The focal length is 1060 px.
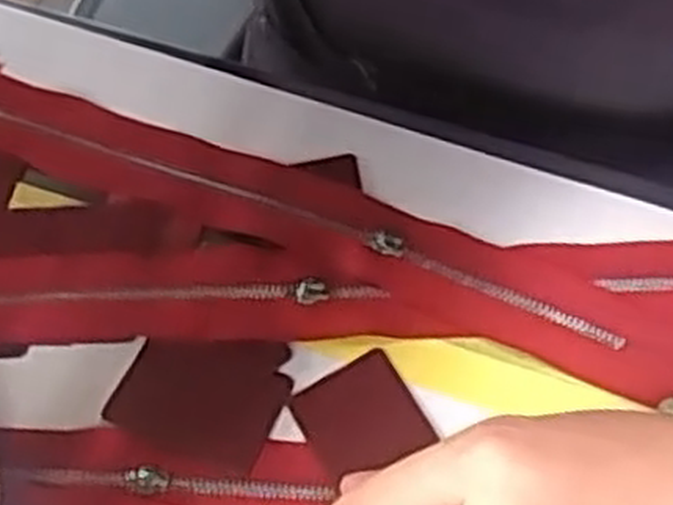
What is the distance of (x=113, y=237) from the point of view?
372 millimetres

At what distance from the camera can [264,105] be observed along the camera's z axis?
15.66 inches

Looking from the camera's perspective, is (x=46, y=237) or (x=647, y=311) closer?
(x=647, y=311)

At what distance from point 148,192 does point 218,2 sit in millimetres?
910

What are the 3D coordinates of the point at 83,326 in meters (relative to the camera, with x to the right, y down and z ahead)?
(-0.083, 0.025, 0.357)

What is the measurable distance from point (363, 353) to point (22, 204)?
0.449 feet

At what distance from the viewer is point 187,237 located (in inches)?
14.48

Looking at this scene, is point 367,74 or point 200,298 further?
point 367,74

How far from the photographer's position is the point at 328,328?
0.342 meters

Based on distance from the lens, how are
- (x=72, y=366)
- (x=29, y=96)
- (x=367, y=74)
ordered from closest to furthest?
1. (x=72, y=366)
2. (x=29, y=96)
3. (x=367, y=74)

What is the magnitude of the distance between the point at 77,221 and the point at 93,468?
0.092 m

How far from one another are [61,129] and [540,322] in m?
0.189

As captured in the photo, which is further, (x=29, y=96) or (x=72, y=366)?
(x=29, y=96)

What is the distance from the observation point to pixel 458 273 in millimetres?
345

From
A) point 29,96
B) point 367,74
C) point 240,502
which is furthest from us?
point 367,74

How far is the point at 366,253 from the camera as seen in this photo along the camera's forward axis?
1.150ft

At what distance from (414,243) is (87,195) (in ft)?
0.394

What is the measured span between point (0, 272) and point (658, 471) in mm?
231

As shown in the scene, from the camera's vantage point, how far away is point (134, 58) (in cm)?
41.2

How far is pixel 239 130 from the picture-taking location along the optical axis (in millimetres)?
393

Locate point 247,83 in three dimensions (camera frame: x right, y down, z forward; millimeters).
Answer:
(-33, -64, 403)

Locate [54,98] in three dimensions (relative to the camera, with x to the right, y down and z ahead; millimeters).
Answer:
(-105, -58, 405)

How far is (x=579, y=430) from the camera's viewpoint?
25.3 cm
